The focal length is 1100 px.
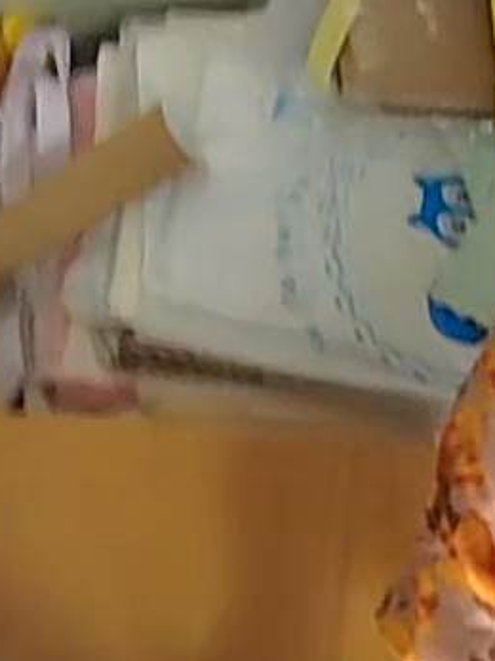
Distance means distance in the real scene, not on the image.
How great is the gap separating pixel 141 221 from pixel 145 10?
209mm

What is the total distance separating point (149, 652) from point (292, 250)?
29.6 cm

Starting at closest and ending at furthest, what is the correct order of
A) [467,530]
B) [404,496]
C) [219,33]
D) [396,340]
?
1. [467,530]
2. [404,496]
3. [396,340]
4. [219,33]

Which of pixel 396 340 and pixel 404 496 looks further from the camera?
pixel 396 340

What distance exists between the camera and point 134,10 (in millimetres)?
861

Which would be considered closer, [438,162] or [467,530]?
[467,530]

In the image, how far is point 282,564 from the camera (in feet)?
1.839

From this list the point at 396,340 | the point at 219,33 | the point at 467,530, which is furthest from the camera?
the point at 219,33

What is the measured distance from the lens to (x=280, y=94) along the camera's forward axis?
773mm

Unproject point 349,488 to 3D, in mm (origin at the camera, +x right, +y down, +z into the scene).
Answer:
(51, 80, 556)

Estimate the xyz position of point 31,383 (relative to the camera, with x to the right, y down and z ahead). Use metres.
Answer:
(-0.154, 0.038, 0.784)

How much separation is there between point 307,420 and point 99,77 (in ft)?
1.005

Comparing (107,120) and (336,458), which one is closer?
(336,458)

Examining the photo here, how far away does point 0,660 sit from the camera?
557 millimetres

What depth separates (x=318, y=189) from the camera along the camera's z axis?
2.462 feet

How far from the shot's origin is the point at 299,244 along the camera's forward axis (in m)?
0.744

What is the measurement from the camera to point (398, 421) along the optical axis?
71.7 centimetres

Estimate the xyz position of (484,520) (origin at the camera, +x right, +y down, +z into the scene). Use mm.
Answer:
(80, 64, 373)

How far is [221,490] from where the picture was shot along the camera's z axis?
567mm

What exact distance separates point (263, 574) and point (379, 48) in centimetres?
37.8

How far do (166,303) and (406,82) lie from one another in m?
0.219

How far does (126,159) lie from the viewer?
0.759 meters

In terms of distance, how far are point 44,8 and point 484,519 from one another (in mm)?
629
